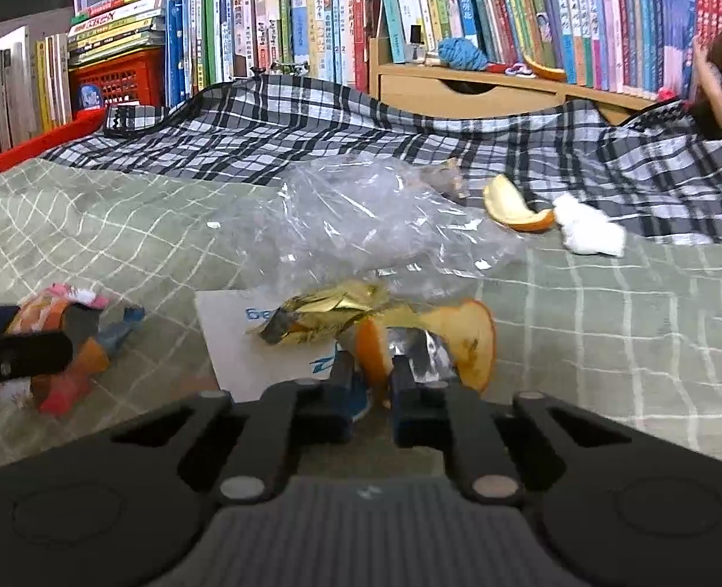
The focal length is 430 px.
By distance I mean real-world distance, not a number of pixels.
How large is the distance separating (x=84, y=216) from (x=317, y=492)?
0.371 metres

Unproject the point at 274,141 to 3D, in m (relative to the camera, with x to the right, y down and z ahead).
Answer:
(-0.106, -0.183, 0.495)

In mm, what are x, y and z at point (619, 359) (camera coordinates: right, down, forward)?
(133, 37, 195)

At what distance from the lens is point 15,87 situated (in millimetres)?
498

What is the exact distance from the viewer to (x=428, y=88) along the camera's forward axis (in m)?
0.516

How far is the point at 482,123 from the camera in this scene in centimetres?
49.3

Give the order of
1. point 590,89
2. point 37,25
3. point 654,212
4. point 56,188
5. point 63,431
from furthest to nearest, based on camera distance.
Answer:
point 37,25 → point 590,89 → point 56,188 → point 654,212 → point 63,431

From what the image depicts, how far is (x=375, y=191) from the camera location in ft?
0.792

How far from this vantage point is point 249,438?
0.234 feet

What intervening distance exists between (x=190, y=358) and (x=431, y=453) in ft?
0.416

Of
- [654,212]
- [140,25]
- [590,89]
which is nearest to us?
[654,212]

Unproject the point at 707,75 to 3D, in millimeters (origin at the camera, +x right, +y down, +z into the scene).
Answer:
(389, -233, 320)

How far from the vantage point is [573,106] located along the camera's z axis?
0.455 meters

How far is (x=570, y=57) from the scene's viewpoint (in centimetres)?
44.9

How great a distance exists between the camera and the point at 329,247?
23.2 cm

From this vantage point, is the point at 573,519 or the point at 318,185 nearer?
the point at 573,519

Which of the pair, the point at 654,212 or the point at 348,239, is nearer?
the point at 348,239

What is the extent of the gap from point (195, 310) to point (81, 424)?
0.316 ft

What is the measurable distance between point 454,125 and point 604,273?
0.327 metres

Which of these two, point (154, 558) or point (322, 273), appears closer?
point (154, 558)

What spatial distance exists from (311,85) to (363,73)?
75mm

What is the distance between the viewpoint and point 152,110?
0.603 m

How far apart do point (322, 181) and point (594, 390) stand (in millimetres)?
186
